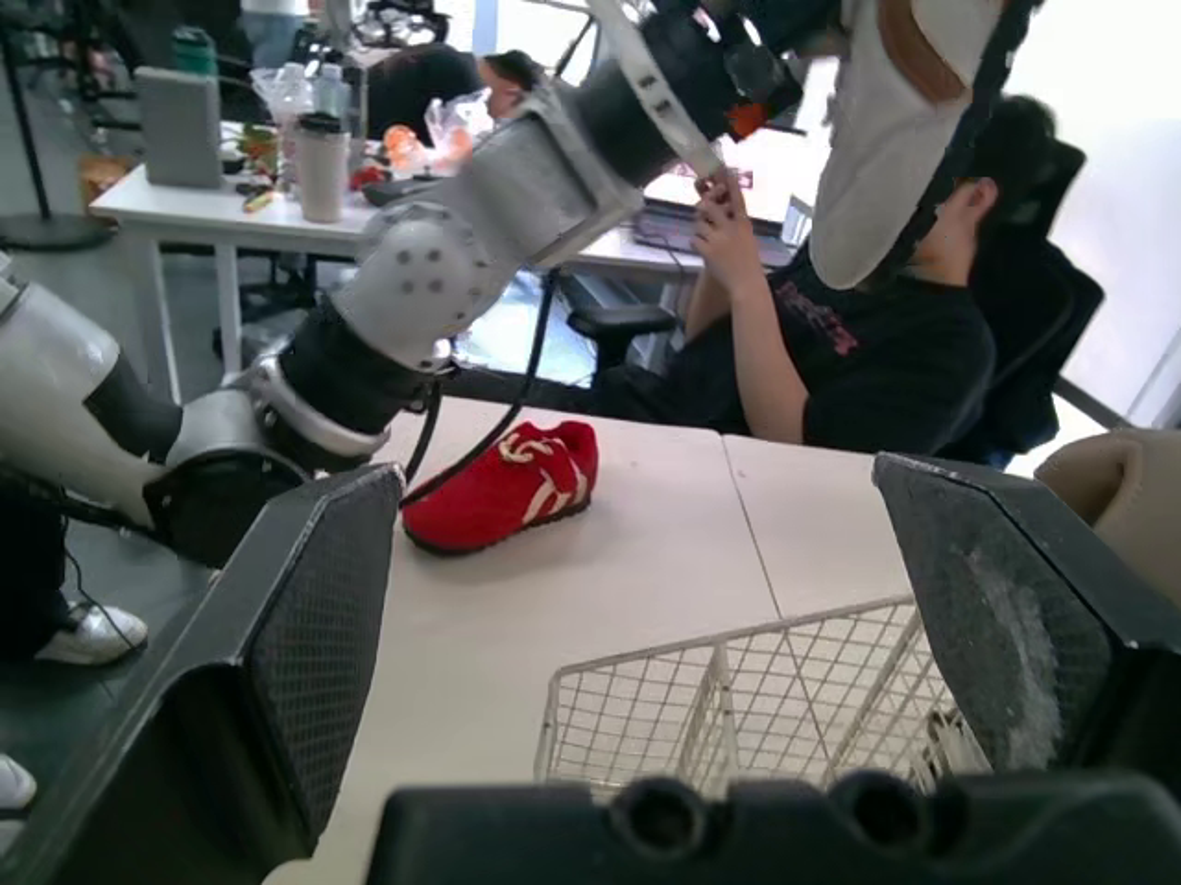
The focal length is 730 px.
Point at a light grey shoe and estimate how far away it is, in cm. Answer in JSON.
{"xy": [104, 635], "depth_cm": 115.1}
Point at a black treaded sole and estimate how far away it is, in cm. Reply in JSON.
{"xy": [567, 511], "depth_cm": 56.6}
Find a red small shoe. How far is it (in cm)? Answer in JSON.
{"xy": [536, 478], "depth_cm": 53.3}
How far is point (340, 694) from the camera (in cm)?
7.7
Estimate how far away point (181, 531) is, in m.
0.300
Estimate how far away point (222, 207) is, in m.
1.124
